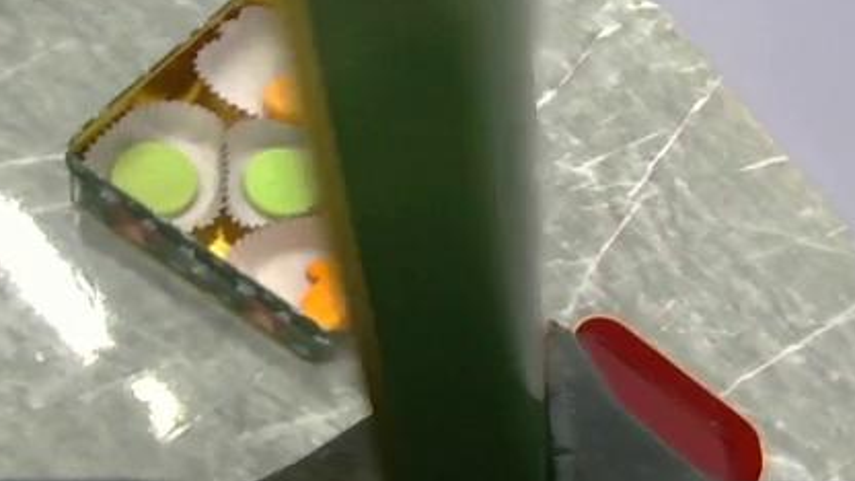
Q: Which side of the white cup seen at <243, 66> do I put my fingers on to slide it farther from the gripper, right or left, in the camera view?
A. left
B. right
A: B.
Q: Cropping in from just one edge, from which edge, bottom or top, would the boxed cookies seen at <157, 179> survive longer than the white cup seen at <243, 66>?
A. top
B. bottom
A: A.
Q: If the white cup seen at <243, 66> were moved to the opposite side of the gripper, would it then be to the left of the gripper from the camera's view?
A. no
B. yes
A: A.
